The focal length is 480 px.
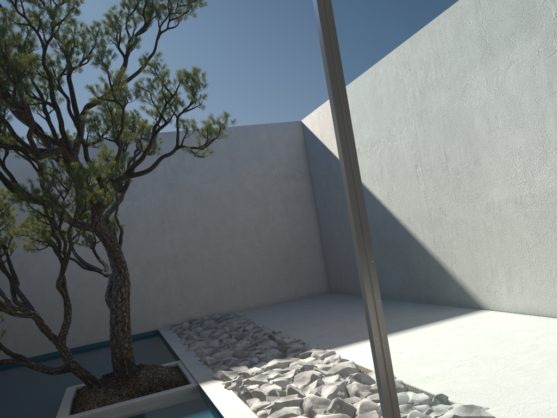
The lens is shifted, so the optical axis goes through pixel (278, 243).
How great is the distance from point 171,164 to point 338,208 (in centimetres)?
249

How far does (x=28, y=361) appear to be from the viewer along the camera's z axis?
370cm

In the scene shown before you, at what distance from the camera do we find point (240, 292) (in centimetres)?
717

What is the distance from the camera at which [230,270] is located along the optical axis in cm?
714

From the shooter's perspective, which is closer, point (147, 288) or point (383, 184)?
point (383, 184)

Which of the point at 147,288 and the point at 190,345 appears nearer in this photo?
the point at 190,345

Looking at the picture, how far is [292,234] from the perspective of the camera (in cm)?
749

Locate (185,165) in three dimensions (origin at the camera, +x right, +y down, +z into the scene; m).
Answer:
(-1.35, -1.14, 6.99)

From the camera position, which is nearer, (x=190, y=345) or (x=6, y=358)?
(x=190, y=345)

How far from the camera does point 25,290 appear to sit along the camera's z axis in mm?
6233

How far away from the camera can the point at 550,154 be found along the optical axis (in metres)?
1.49

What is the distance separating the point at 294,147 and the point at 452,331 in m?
6.46

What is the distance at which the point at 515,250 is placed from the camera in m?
1.43

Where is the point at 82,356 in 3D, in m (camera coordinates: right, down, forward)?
(-2.39, 1.38, 5.88)

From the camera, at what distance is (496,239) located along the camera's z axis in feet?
4.62

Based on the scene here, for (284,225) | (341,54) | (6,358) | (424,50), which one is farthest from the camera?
(284,225)

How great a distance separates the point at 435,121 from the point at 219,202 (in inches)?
233

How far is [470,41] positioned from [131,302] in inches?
237

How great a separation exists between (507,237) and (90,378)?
331 centimetres

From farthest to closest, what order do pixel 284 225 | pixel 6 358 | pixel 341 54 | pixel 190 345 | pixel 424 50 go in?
pixel 284 225
pixel 6 358
pixel 190 345
pixel 424 50
pixel 341 54

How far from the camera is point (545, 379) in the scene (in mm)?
1446

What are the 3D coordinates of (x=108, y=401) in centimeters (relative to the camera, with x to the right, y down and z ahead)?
(-125, 116, 354)

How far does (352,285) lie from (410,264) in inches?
223
